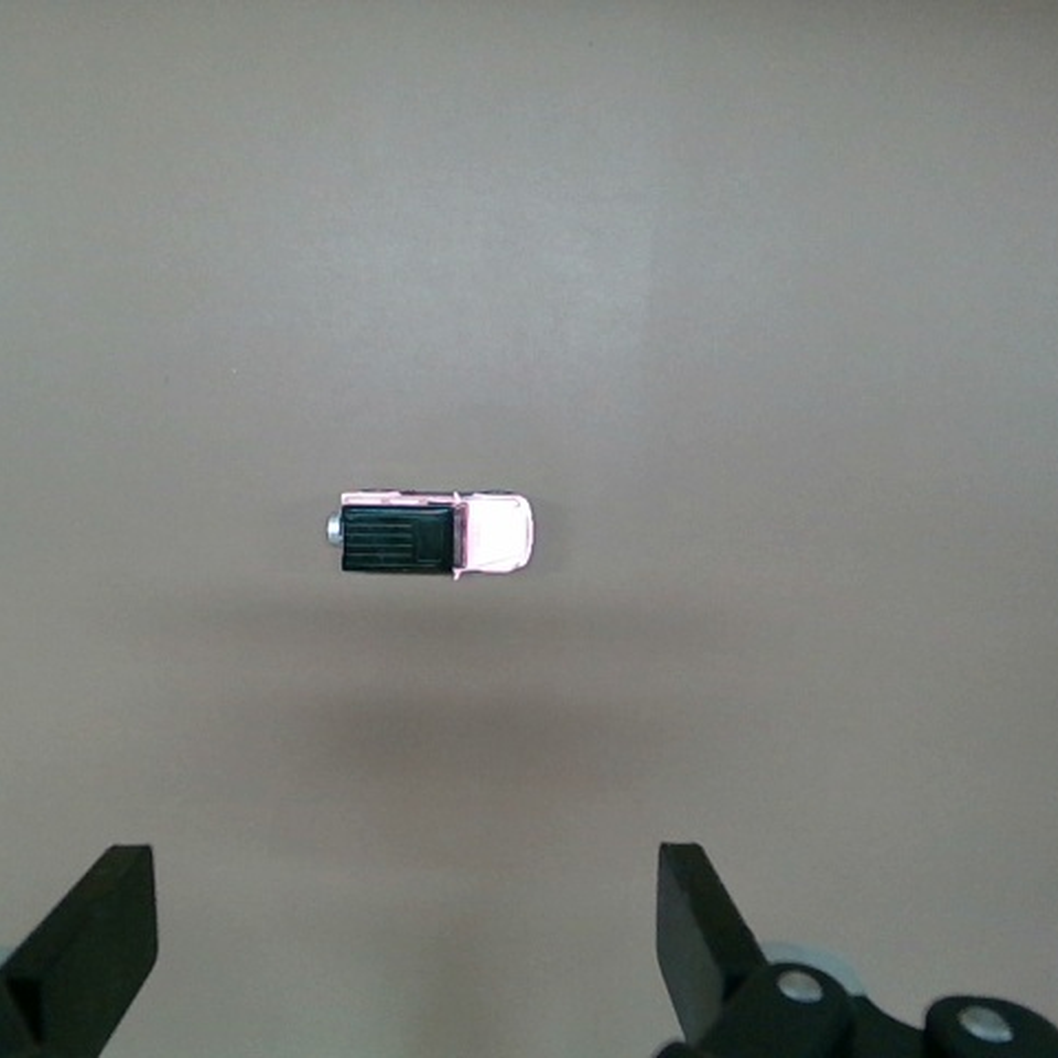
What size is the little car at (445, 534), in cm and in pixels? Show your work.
Real size ≈ 13.0 cm
Edges: (329, 532), (532, 536)
Size in pixels = sqrt((532 - 329)^2 + (536 - 532)^2) = 203 px
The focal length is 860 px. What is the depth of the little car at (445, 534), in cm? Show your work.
Distance from the camera = focal length * real size / size in pixels = 860 * 13.0 / 203 = 55.1 cm
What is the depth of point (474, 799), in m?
0.610
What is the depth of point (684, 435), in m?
0.568
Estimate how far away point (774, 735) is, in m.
0.596
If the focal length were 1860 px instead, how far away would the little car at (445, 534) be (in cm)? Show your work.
Distance from the camera = focal length * real size / size in pixels = 1860 * 13.0 / 203 = 119.1 cm
